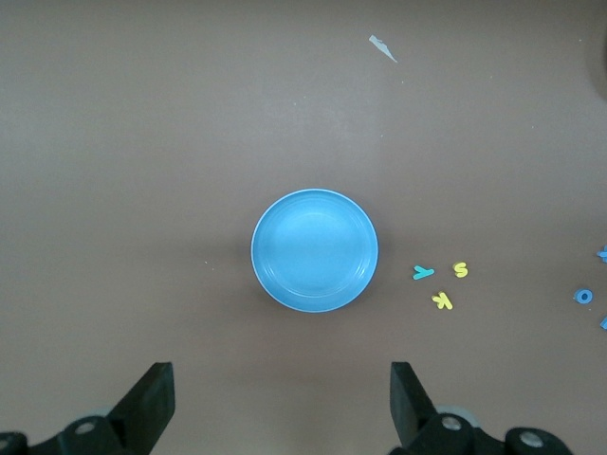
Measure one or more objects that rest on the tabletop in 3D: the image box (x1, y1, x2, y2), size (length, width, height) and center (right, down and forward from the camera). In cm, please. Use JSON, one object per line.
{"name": "blue plate", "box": [251, 189, 378, 313], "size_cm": [19.4, 19.1, 2.1], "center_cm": [1.7, 3.8, 58.8]}

